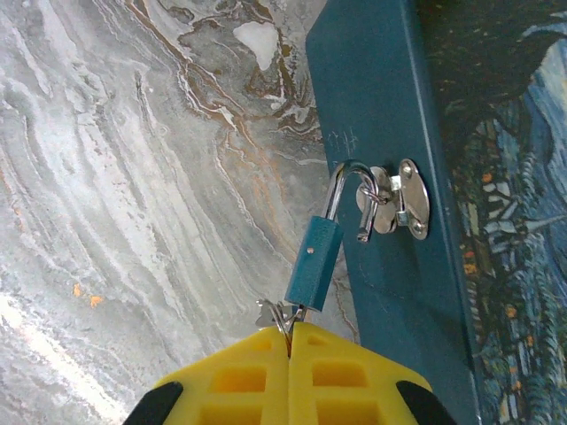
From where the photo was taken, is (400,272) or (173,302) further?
(173,302)

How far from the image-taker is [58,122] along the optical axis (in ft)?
0.432

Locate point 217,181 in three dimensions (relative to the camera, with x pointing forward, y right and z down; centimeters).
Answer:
(14.6, -2.8, -1.3)

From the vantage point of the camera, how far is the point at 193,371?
0.068 m

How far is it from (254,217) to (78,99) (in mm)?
83

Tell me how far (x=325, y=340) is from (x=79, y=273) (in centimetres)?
10.3

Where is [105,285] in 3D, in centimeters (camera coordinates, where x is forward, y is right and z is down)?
(13.4, -7.0, 2.8)

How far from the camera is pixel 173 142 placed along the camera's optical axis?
0.142 m

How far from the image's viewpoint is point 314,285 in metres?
0.085

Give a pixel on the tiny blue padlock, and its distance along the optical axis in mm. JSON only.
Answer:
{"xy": [314, 263], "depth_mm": 86}

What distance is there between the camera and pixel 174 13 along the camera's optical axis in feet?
0.471

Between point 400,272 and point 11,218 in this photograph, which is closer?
point 400,272

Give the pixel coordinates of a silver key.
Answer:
(269, 315)

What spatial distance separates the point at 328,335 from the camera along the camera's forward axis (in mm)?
84

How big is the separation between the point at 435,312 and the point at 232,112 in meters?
0.110

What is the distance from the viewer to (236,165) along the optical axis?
148mm

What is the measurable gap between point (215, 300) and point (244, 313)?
13mm

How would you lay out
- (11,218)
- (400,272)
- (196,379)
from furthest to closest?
(11,218), (400,272), (196,379)

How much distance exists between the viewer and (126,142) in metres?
0.137
